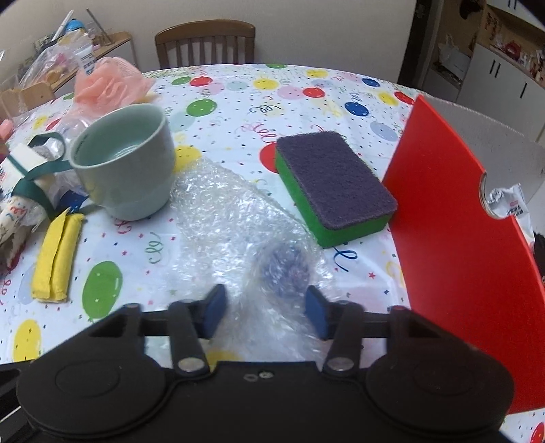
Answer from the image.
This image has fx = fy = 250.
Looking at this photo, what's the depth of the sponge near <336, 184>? 19.1 centimeters.
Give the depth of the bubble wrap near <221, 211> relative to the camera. 18.1 centimeters.
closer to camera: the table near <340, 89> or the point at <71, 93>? The table near <340, 89>.
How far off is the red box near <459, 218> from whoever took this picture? 11.3 centimeters.
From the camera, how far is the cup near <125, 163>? 14.4 centimeters.
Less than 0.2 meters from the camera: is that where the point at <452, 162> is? Yes.
